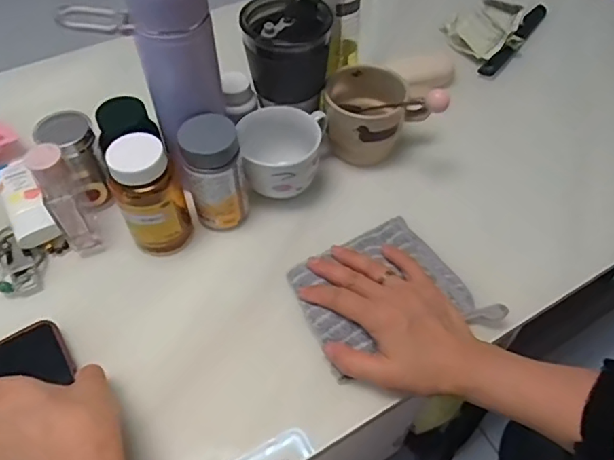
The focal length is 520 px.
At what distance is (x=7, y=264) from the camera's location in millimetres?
486

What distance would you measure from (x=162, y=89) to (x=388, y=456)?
0.584 m

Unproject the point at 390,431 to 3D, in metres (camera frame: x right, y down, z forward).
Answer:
(0.121, 0.290, 0.749)

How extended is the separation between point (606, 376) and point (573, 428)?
0.047m

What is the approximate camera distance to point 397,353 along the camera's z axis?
0.401 metres

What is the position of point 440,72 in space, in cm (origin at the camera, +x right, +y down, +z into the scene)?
(16.5, -19.4, 64.1)

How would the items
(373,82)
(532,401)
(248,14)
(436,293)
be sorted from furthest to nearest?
(373,82), (248,14), (436,293), (532,401)

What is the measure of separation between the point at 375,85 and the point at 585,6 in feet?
1.692

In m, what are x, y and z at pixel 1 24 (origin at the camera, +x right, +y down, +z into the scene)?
(-1.083, -0.731, 1.873)

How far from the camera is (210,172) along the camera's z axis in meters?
0.456

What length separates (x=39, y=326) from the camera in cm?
44.4

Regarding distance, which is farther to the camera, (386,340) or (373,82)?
(373,82)

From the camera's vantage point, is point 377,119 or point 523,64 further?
point 523,64

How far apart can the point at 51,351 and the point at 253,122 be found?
28.6 centimetres

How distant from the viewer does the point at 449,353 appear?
15.57 inches

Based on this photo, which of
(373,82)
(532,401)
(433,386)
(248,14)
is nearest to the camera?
(532,401)

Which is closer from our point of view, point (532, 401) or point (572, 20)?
point (532, 401)

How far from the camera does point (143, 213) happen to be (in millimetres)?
455

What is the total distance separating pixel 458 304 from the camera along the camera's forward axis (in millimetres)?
456

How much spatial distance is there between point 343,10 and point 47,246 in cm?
36.7

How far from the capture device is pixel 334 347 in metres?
0.424

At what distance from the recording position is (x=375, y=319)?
413mm

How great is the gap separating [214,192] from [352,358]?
0.191 m
